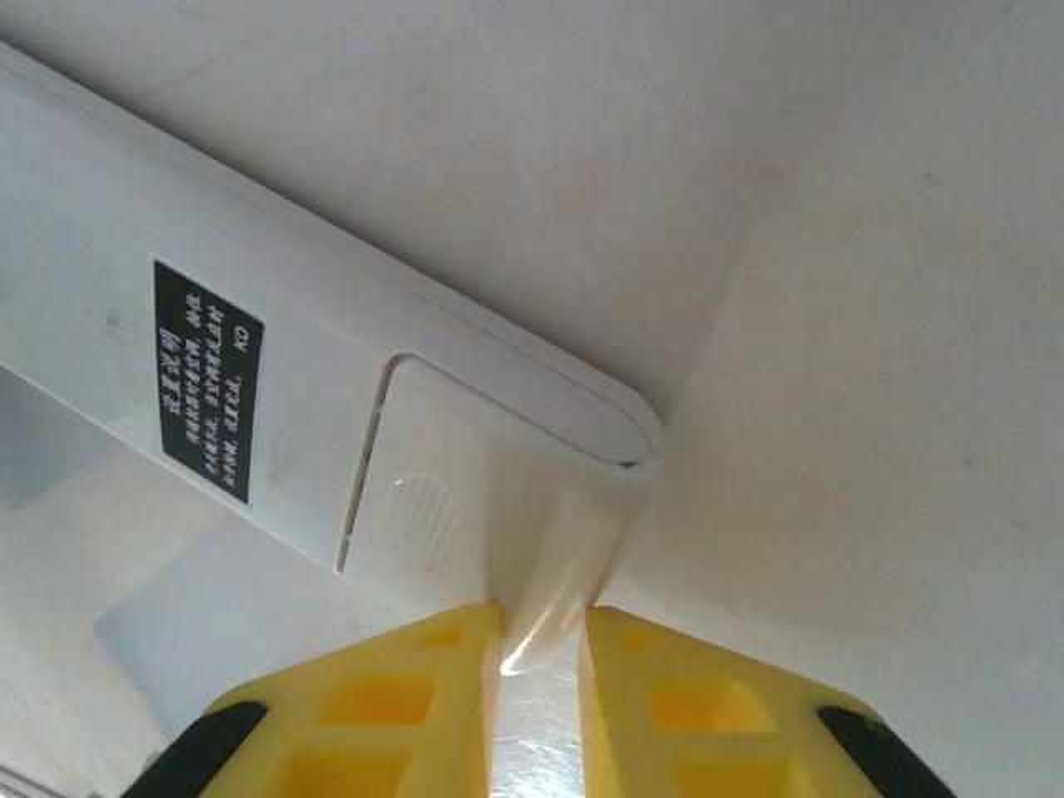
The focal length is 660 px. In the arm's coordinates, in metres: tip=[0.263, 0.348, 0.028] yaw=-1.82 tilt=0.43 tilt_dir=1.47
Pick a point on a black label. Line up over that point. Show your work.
Black label: at (208, 341)
Where the gripper would land: (538, 632)
Offset right in the picture ≈ -0.046 m
Offset up in the picture ≈ 0.039 m
Picture right, in the arm's axes = (cos(yaw), sin(yaw)) = (cos(-1.82), sin(-1.82)) = (-0.247, -0.969)
Picture up, in the arm's axes = (-sin(yaw), cos(yaw)) = (0.969, -0.247)
Move = offset right × picture right + offset up × picture up = -0.046 × (-0.247, -0.969) + 0.039 × (0.969, -0.247) = (0.049, 0.035) m
Goal = tip + move = (0.263, 0.348) + (0.049, 0.035) = (0.312, 0.383) m
Length of the move = √(0.049² + 0.035²) = 0.060 m
Lined up to begin with (within 0.02 m)? 0.060 ≥ 0.02, so no
